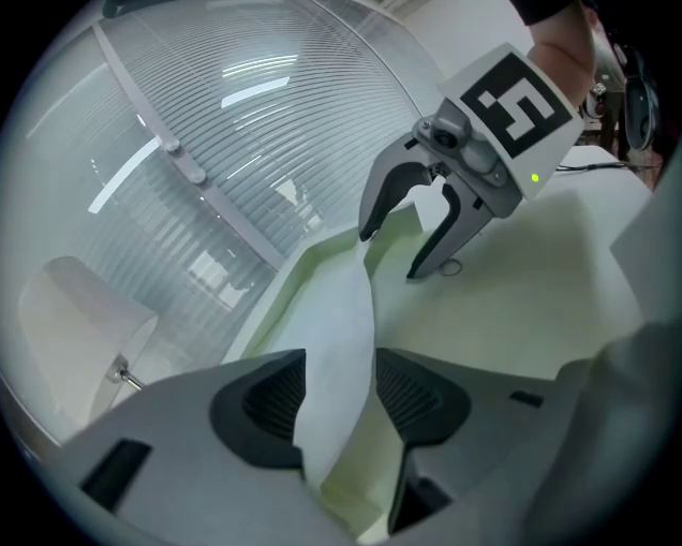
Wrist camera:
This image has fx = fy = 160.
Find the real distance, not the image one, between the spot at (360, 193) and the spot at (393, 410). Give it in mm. approx. 495 mm
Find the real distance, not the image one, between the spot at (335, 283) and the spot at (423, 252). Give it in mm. approx. 134 mm
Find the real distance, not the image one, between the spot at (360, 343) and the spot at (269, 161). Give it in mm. approx. 404 mm
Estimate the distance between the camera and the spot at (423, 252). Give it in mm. approx. 136 mm
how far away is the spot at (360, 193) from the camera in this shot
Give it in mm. approx. 453 mm
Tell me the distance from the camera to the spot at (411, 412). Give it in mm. approx. 60 mm
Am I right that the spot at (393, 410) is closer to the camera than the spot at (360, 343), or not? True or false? true
